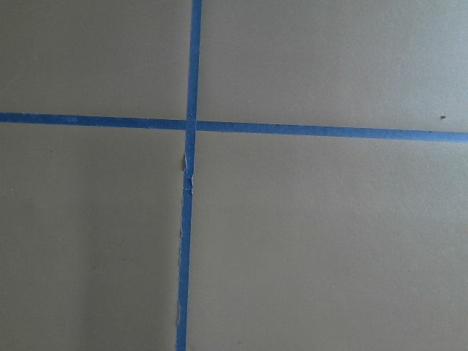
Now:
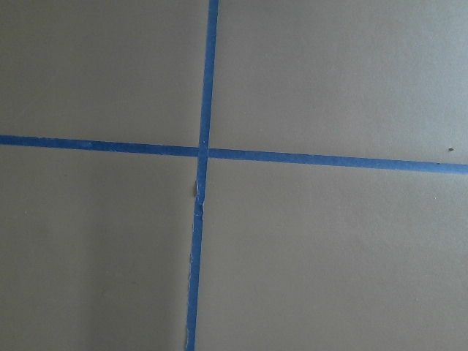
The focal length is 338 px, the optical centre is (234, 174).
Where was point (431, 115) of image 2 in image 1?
[422, 82]
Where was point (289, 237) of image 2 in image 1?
[280, 209]
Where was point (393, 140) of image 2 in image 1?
[383, 109]
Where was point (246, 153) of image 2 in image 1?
[234, 125]
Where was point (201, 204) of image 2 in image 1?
[190, 178]
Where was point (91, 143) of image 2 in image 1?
[76, 118]
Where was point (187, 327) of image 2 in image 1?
[179, 302]
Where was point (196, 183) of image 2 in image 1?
[184, 156]
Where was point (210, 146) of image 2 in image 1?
[197, 119]
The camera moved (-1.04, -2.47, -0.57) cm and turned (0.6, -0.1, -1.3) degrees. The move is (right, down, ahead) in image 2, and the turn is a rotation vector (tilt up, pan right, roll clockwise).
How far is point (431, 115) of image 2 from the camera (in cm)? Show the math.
Same point in image 1: (422, 82)
Lens distortion: small
Without the rotation = (422, 82) rotated by (-0.6, 0.1, 1.3) degrees = (424, 90)
Shift in y = 90 - 115 = -25 px
Pixels from centre = 90 - 174 = -84 px
Depth = (focal length * move down - pixels from centre * move ahead) / shift = (338 * (-2.47) - (-84) * (-0.57)) / (-25) = (-834.86 - 47.88) / (-25) = -882.74 / (-25) = 35.3 cm
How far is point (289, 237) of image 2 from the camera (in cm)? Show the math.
Same point in image 1: (280, 209)
Lens distortion: small
Without the rotation = (280, 209) rotated by (-0.6, 0.1, 1.3) degrees = (280, 214)
Shift in y = 214 - 237 = -23 px
Pixels from centre = 214 - 174 = 40 px
Depth = (focal length * move down - pixels from centre * move ahead) / shift = (338 * (-2.47) - 40 * (-0.57)) / (-23) = (-834.86 - (-22.8)) / (-23) = -812.06 / (-23) = 35.3 cm
